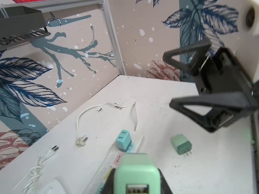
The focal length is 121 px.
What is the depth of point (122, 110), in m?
0.561
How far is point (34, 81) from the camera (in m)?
0.510
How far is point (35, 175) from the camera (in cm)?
38.8
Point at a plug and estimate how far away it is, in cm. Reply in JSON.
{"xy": [137, 186], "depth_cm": 6.5}
